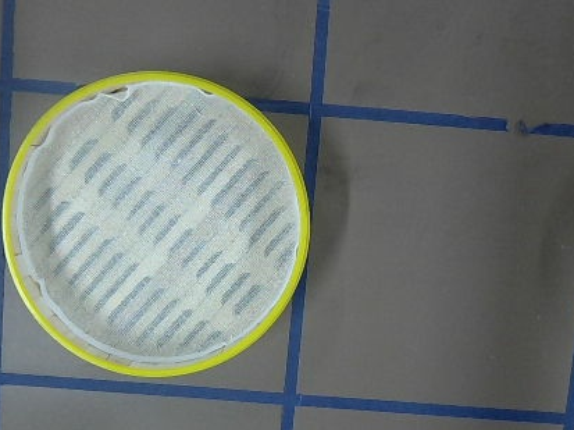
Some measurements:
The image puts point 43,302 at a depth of 19.0 inches.
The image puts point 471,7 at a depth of 19.8 inches.
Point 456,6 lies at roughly 19.8 inches from the camera.
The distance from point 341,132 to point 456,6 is 5.2 inches.
